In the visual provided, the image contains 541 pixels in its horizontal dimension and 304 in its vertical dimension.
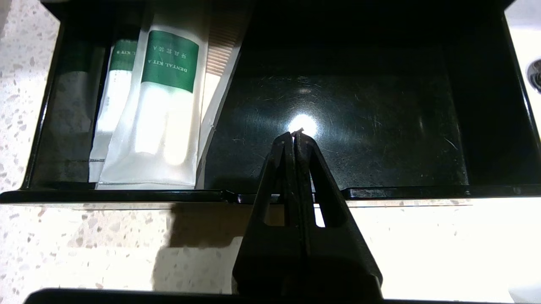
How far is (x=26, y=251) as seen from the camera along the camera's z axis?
145 millimetres

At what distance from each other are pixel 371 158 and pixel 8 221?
7.98 inches

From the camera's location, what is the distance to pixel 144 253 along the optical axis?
144 millimetres

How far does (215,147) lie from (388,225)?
0.105 metres

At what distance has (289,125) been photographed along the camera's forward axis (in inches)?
6.21

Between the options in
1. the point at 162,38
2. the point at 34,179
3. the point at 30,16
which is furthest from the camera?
the point at 30,16

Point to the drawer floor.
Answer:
(338, 126)

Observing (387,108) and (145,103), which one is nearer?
(145,103)

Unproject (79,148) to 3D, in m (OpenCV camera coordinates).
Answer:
(-0.095, -0.004, 0.134)

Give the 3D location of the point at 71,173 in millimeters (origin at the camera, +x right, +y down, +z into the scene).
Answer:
(-95, 8, 129)

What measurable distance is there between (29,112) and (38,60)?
38mm

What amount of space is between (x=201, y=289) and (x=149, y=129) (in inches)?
3.37

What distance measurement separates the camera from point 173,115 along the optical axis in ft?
0.444

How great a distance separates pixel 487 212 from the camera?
15.0 centimetres

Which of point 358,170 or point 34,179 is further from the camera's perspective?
point 358,170

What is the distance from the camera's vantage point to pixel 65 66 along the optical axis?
0.416 feet

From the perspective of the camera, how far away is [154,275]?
0.141 meters

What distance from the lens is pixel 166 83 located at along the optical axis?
135mm
